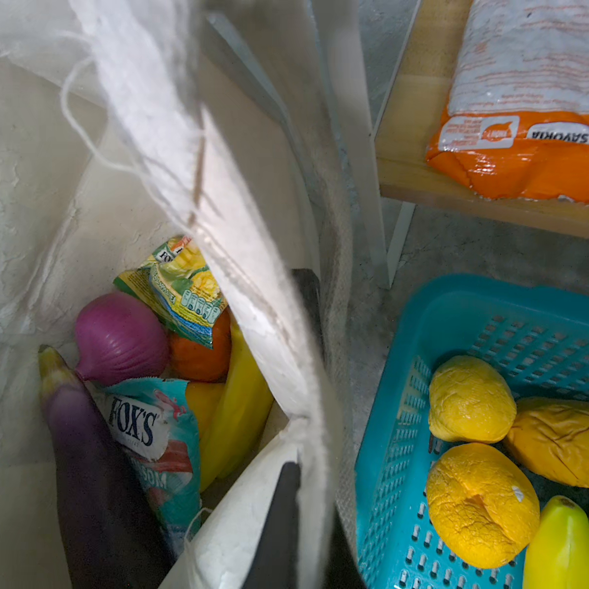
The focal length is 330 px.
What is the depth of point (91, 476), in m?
0.21
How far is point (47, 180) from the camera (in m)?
0.21
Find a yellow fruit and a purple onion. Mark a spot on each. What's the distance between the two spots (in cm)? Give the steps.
Yellow fruit: pixel (482, 495), depth ≈ 20.0 cm
Purple onion: pixel (119, 330), depth ≈ 23.7 cm
Gap in the image plane ≈ 25.6 cm
Depth gap = 23.7 − 20.0 = 3.7 cm
Distance = √(gap in the image plane² + depth gap²) = √(25.6² + 3.7²) = 25.9 cm
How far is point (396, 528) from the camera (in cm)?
24.8
